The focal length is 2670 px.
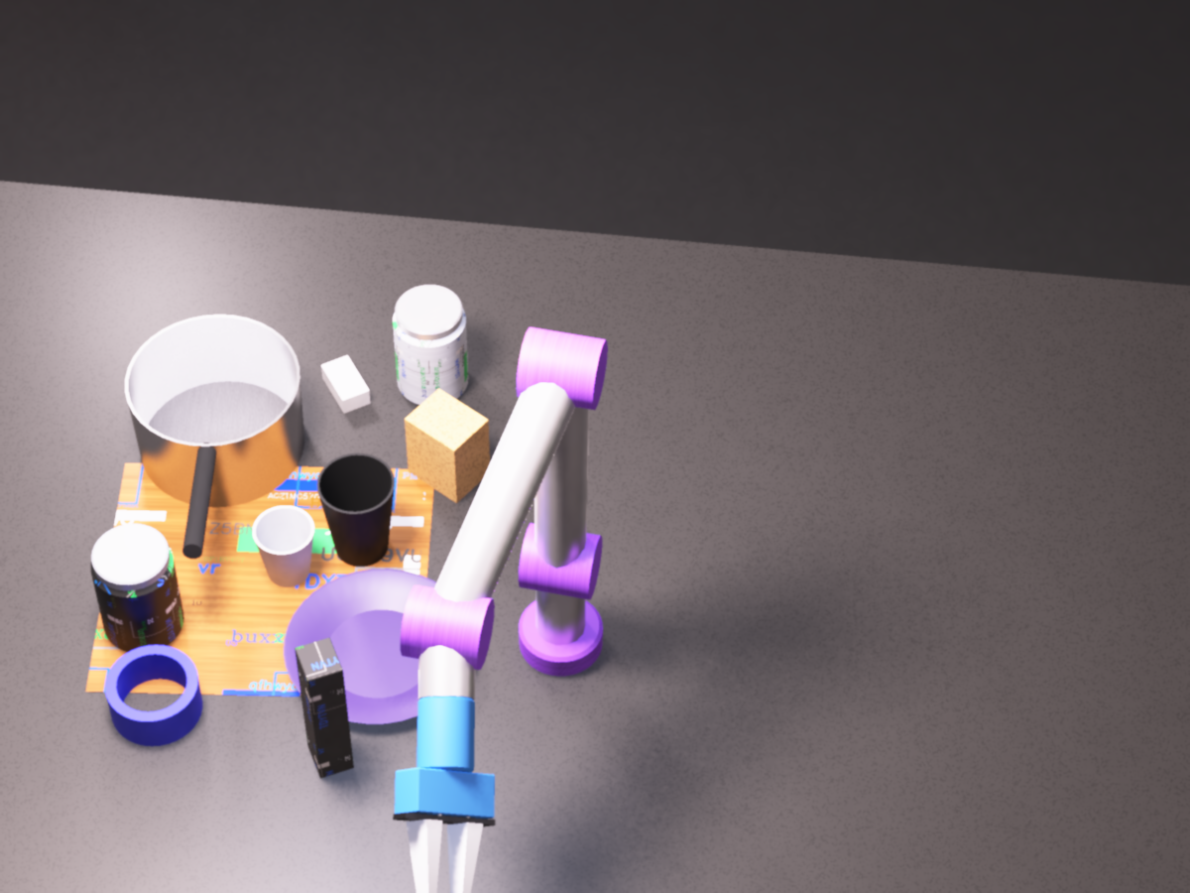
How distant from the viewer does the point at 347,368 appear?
3.201 m

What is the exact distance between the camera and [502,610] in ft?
9.852

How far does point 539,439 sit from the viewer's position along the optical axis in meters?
2.595

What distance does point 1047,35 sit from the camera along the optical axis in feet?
15.592

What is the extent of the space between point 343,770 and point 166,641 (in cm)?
26.0

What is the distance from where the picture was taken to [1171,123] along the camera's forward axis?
15.123 feet

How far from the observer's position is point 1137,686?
9.660ft

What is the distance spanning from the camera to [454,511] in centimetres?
309.3

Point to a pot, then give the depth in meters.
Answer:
(216, 414), 3.178 meters

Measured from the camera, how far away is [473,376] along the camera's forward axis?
3.226 metres

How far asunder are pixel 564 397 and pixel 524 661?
0.457 m

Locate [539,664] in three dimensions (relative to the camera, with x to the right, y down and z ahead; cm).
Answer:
(-6.1, 23.9, 293.4)

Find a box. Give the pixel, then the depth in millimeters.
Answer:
(447, 446), 3030 millimeters

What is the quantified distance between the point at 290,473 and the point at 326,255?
0.358 metres

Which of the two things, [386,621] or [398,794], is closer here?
[398,794]

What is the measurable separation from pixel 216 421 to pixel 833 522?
74.0 centimetres

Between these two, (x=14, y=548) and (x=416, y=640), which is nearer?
(x=416, y=640)

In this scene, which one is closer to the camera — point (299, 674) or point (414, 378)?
point (299, 674)

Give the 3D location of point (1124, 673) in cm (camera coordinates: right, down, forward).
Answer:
(58.6, 25.1, 295.5)
